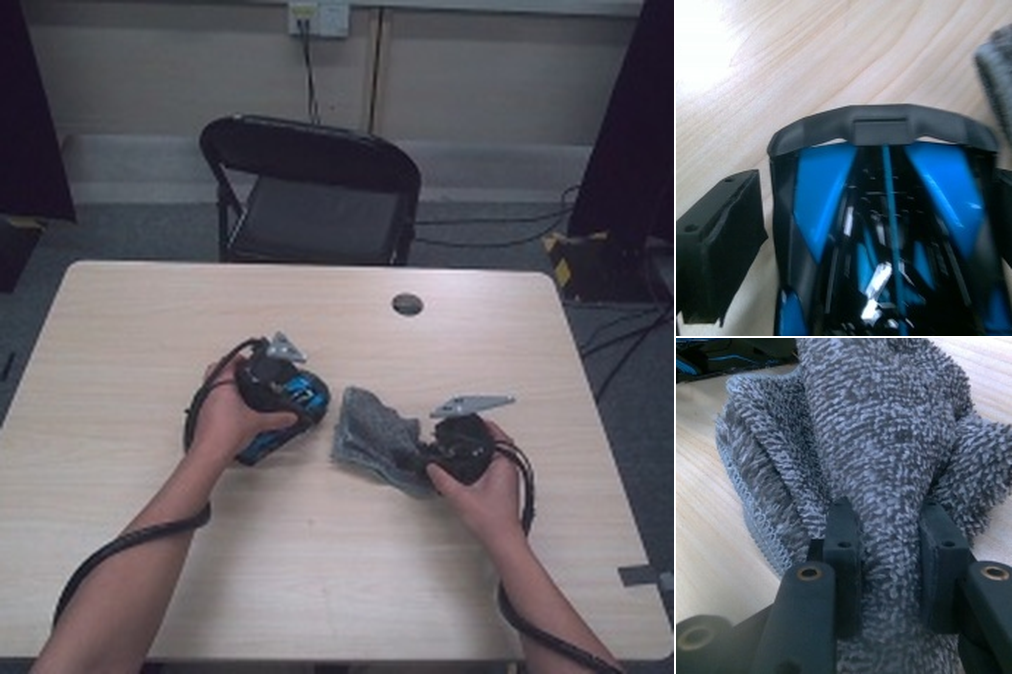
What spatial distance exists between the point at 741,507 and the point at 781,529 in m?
0.05

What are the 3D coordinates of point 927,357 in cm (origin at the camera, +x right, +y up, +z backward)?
(2.8, 5.0, -10.5)

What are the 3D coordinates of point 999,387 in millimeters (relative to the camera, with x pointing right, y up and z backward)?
(70, 53, -139)

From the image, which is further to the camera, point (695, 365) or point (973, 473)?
point (695, 365)

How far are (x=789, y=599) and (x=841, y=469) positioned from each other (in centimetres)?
4.3

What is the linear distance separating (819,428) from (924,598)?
0.185ft

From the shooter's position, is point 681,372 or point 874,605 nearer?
point 874,605

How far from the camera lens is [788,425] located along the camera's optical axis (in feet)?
0.36

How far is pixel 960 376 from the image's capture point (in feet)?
0.35

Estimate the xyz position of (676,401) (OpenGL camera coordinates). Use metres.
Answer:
(-0.099, 0.062, -0.191)

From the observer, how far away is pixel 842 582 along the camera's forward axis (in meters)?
0.07

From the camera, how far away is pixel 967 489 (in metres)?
0.09

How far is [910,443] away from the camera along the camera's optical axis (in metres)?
0.09

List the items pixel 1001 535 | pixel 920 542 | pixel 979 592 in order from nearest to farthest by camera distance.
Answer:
pixel 979 592
pixel 920 542
pixel 1001 535

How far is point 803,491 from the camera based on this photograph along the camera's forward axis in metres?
0.10

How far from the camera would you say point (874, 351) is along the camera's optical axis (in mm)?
96

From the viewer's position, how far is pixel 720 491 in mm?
149

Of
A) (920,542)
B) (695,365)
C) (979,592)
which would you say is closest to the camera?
(979,592)

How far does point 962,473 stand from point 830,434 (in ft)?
0.14

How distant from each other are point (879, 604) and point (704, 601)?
8.0cm

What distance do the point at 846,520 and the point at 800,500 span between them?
0.071 feet

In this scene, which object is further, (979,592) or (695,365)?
(695,365)

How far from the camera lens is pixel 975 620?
2.45 inches
